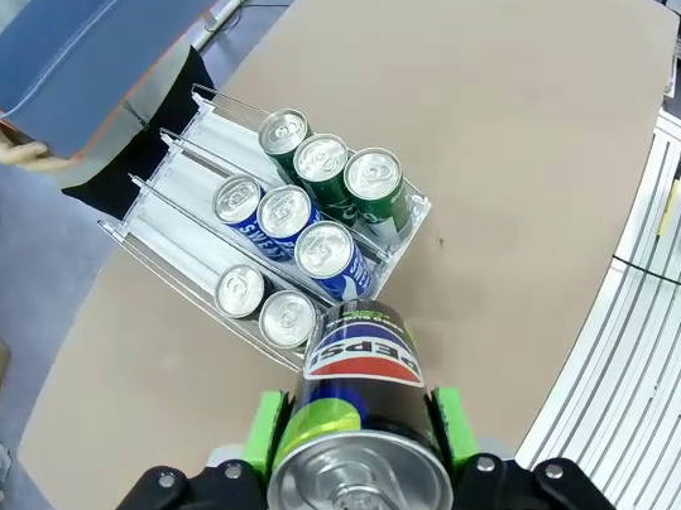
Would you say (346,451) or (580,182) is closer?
(346,451)

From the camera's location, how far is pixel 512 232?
497 mm

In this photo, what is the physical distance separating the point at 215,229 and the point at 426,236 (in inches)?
10.60

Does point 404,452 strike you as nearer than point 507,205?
Yes

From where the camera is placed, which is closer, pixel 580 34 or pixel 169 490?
pixel 169 490

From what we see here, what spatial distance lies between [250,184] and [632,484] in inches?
24.51

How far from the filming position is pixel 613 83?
52.3cm

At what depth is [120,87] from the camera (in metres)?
0.396

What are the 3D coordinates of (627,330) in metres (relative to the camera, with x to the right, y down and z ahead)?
(0.403, 0.103, 0.547)

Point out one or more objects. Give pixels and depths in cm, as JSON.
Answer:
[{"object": "can", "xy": [356, 462], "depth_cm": 10.4}]

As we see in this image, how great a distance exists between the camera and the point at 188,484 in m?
0.098

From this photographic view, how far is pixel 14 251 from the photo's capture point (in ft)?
6.127

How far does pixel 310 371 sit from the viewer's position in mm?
142

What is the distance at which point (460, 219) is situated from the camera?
0.516 m

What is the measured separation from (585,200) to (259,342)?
1.397 ft

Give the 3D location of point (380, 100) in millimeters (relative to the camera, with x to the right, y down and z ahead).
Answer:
(53, -209, 588)

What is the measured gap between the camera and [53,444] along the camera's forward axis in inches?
21.72

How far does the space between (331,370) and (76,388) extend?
602mm
